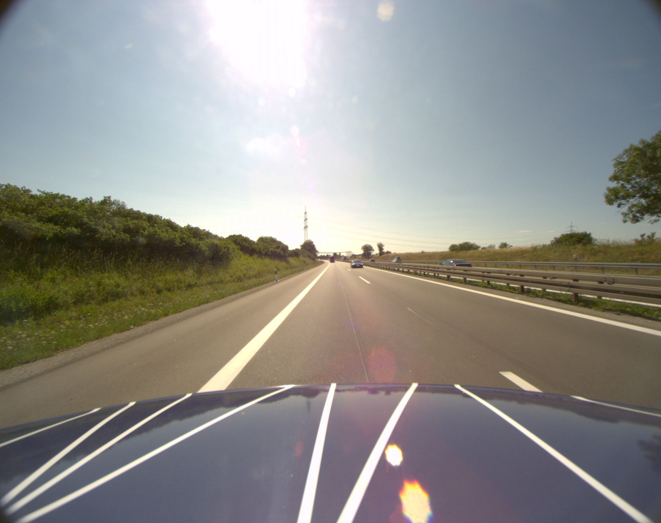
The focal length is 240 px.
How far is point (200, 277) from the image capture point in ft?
50.5

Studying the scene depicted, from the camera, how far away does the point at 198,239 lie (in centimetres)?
1857

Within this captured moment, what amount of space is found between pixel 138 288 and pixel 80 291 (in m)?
2.33

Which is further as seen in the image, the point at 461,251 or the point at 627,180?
the point at 461,251

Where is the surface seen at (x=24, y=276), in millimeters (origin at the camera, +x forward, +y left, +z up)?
(7718, 9605, -474)

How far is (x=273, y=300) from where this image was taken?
10.4 m

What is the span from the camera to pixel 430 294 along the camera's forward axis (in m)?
10.6

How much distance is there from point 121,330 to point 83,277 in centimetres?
439

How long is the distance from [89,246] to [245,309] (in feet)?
26.1

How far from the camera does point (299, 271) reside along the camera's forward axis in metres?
36.5

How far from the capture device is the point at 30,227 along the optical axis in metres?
7.78

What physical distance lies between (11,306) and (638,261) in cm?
3410

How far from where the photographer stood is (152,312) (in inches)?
359

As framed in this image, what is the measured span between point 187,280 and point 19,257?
5.98 m

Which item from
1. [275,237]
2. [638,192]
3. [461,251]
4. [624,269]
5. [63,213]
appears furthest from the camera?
[461,251]

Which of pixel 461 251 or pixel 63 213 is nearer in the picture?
pixel 63 213

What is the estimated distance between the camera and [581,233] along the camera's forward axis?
27.8m

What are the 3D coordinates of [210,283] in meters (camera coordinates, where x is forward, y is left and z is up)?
(15.16, 7.49, -1.41)

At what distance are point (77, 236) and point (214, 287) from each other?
259 inches

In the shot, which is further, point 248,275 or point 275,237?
point 275,237

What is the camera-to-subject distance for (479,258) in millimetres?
40300

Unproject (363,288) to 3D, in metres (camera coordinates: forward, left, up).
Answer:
(13.71, -1.92, -1.52)

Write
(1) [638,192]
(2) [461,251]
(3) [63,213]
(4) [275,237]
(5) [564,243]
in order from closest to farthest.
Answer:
(3) [63,213] < (1) [638,192] < (5) [564,243] < (4) [275,237] < (2) [461,251]
